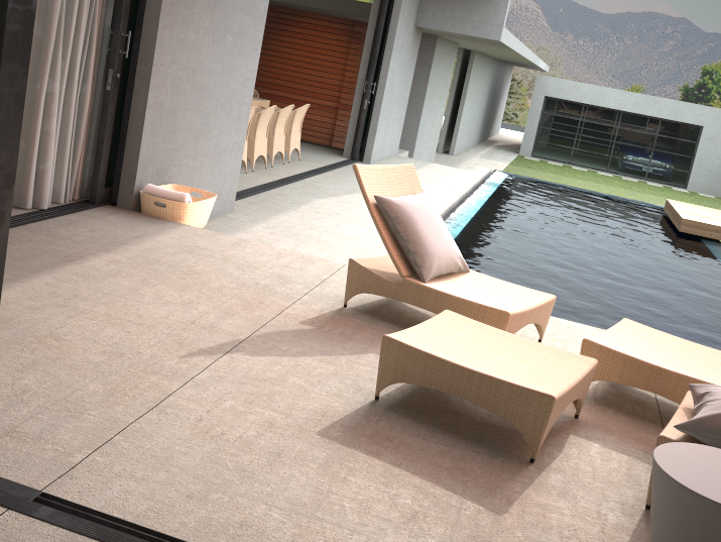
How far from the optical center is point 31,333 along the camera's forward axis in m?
3.87

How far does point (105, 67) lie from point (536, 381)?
4.14 meters

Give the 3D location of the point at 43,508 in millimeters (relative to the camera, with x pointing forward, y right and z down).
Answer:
(2569, -910, 680)

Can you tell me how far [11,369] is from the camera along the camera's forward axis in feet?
11.4

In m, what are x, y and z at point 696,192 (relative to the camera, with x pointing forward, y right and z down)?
(29.67, 11.01, -2.60)

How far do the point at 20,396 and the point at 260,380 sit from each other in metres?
1.03

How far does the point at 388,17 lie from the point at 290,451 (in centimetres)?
1175

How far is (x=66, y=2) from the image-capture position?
576cm

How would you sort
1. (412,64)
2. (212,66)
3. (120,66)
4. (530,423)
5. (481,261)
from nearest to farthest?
(530,423) < (120,66) < (212,66) < (481,261) < (412,64)

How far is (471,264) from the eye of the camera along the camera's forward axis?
8.52m

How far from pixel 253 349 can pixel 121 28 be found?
120 inches

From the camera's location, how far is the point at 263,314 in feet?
15.7

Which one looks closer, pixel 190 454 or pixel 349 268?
pixel 190 454

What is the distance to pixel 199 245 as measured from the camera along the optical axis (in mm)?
5931

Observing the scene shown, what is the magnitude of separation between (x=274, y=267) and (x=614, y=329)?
2.15 meters

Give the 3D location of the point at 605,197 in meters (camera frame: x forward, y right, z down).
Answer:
(16.49, 4.48, -1.36)

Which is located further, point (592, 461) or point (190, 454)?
point (592, 461)

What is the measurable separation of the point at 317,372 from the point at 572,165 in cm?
2773

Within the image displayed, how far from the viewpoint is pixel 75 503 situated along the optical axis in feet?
8.62

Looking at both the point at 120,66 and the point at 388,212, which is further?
the point at 120,66

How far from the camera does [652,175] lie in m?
30.0

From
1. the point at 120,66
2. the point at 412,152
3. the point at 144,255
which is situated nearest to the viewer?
the point at 144,255

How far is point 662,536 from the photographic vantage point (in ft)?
9.34
